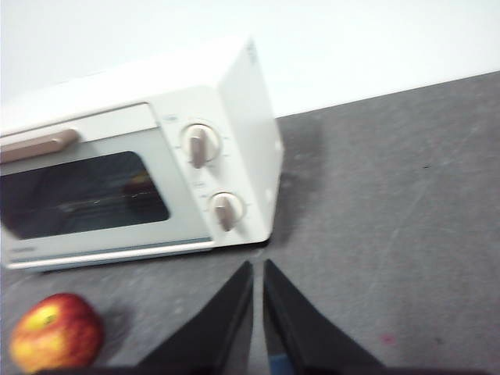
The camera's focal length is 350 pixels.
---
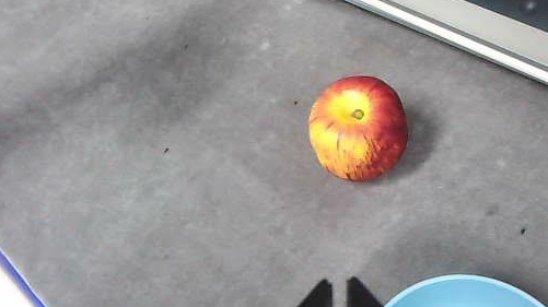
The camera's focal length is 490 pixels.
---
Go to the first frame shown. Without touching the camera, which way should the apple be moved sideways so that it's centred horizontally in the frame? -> right
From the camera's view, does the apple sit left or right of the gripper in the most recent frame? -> right
